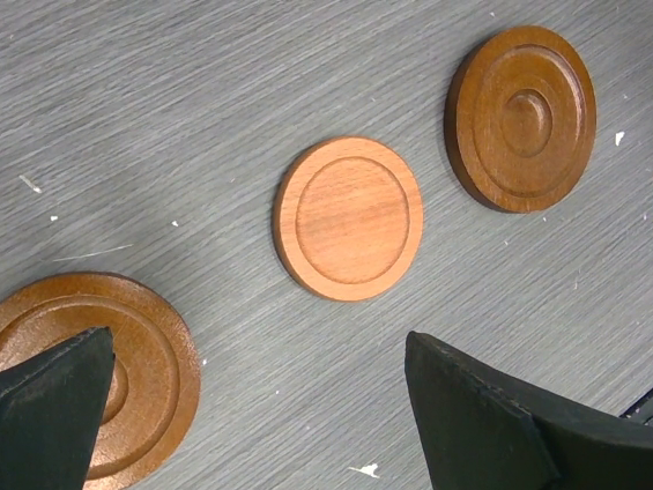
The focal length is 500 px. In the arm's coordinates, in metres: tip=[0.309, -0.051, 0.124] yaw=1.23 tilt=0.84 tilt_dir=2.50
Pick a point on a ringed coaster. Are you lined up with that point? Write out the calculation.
Ringed coaster: at (519, 120)
Going straight down, the gripper lands at: (192, 298)
Offset right in the image ≈ 0.198 m
Offset up in the image ≈ 0.102 m
Image right, in the arm's axes = (cos(yaw), sin(yaw)) = (cos(1.23), sin(1.23)) = (0.334, 0.942)
Image up, in the arm's axes = (-sin(yaw), cos(yaw)) = (-0.942, 0.334)
Move = offset right * image right + offset up * image up = 0.198 * (0.334, 0.942) + 0.102 * (-0.942, 0.334) = (-0.030, 0.221) m
New position = tip + move = (0.309, -0.051) + (-0.030, 0.221) = (0.279, 0.170) m
Distance to move = sqrt((-0.030)^2 + 0.221^2) = 0.223 m
Lined up (within 0.02 m)? 0.223 >= 0.02, so no
